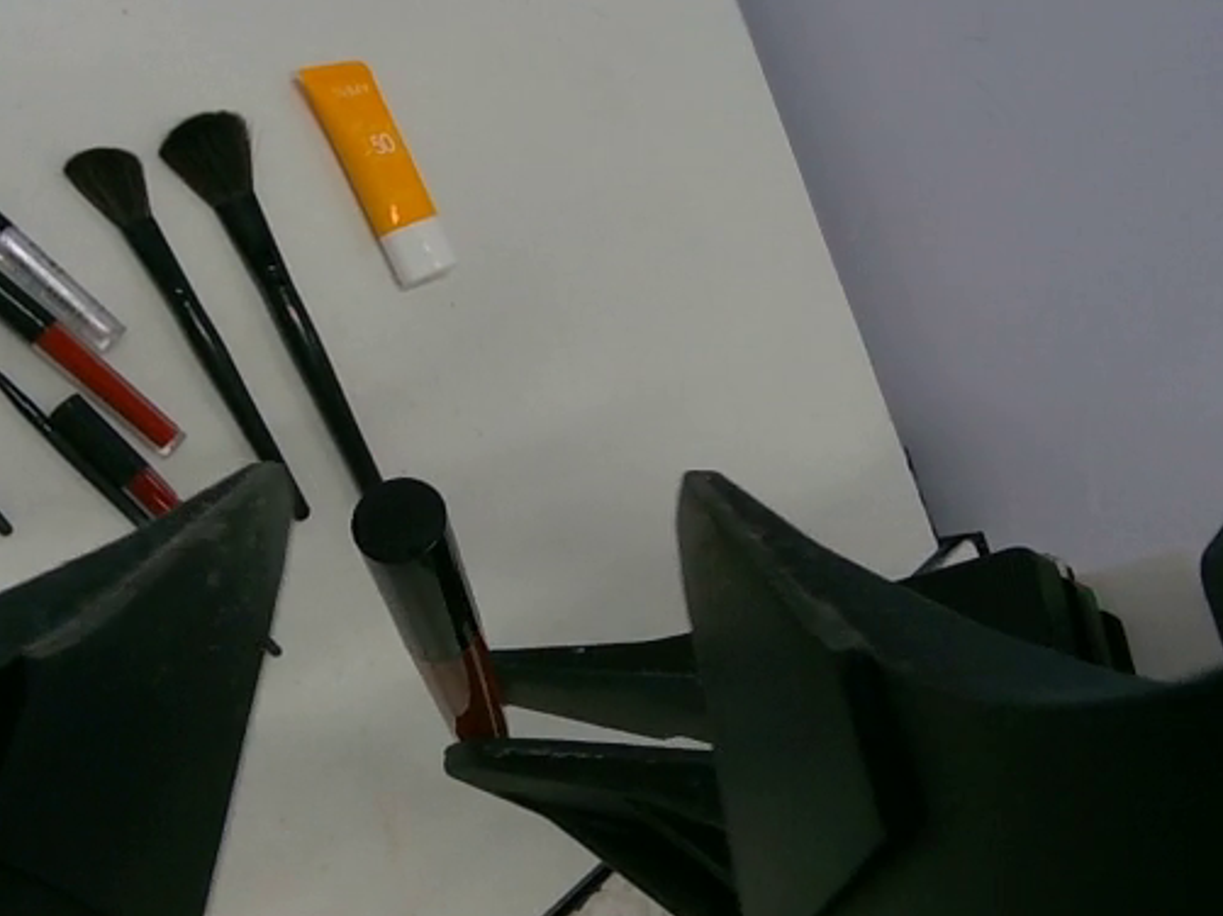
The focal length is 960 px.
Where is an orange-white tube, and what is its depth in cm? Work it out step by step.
Location: (342, 88)
Opposite edges: (329, 64), (432, 277)
Size in pixels = sqrt((432 - 329)**2 + (277 - 64)**2) = 237 px
Actual size ~ 11.6 cm
Depth = focal length * actual size / size in pixels = 960 * 11.6 / 237 = 47.0 cm
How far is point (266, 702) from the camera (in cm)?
38.1
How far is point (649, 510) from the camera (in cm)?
54.7
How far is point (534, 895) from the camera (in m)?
0.44
